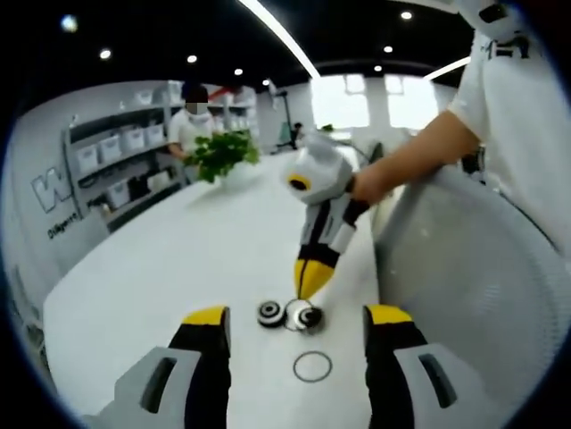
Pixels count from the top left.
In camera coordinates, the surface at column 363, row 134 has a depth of 4.3 m.
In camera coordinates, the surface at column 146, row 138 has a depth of 1.6 m.
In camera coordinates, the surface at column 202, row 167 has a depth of 0.8 m.
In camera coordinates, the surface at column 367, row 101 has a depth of 3.9 m.
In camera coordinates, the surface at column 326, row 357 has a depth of 0.2 m.
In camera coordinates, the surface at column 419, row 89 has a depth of 3.2 m.
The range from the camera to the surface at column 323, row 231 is 0.2 m.
